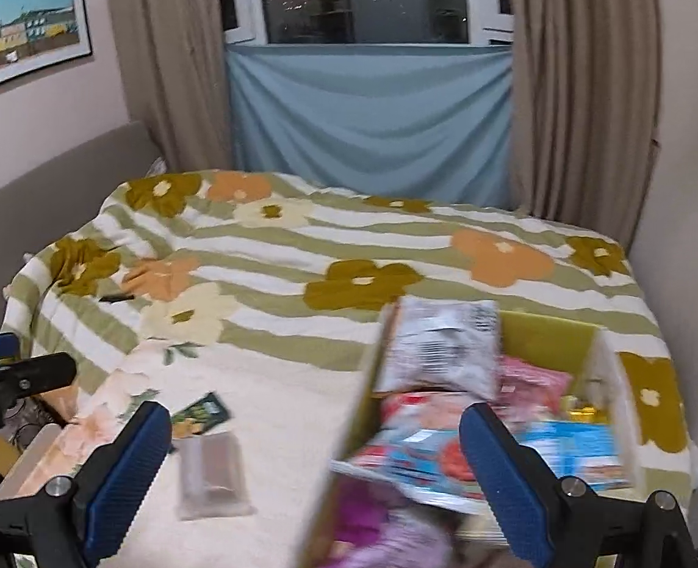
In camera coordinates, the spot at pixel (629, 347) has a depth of 0.655 m.
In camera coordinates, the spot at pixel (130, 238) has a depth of 1.024 m.
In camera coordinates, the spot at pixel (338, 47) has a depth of 1.254 m.
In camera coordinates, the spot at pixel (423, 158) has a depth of 1.409 m.
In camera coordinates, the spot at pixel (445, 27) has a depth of 1.132 m.
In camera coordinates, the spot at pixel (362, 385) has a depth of 0.302 m.
